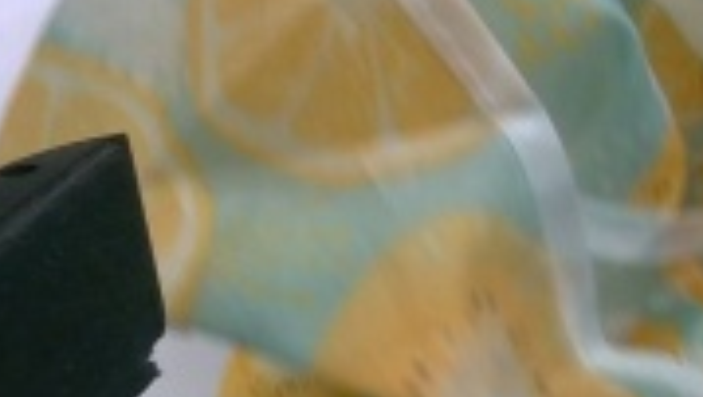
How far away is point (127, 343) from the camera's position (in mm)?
83

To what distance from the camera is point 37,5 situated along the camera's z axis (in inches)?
12.60

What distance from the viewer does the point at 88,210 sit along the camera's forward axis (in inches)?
3.09

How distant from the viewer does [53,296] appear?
0.074 m

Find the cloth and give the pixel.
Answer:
(532, 229)
